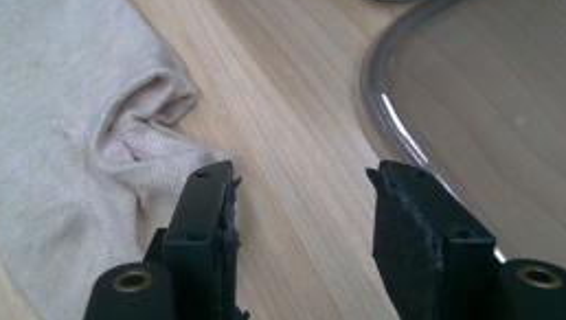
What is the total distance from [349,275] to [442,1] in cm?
10.6

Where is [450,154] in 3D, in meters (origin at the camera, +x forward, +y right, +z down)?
(0.165, 0.057, -0.002)

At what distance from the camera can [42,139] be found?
6.77 inches

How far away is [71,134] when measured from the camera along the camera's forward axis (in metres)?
0.172

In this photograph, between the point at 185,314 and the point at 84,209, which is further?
the point at 84,209

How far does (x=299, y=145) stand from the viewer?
16.9 centimetres

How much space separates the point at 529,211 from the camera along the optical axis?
0.158 meters

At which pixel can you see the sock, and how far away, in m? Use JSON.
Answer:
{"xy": [29, 88], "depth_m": 0.179}

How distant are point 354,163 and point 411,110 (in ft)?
0.092

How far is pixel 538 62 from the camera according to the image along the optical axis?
175 millimetres

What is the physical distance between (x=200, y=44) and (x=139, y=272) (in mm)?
129

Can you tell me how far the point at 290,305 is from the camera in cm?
15.1

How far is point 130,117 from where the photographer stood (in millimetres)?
172

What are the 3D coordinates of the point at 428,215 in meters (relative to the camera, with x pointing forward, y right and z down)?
(0.080, 0.024, 0.009)

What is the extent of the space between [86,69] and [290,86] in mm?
79

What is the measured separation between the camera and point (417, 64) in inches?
6.90

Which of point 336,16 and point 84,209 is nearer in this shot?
point 84,209
